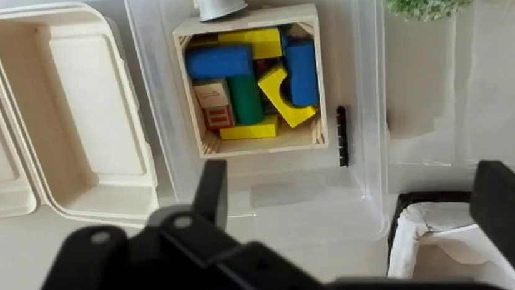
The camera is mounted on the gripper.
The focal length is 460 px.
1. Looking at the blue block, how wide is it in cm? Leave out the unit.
2.9
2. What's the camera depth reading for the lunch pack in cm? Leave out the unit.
50.9
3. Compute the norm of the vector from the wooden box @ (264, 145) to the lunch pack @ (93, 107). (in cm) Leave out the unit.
19.7
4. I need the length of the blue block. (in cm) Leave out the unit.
6.2
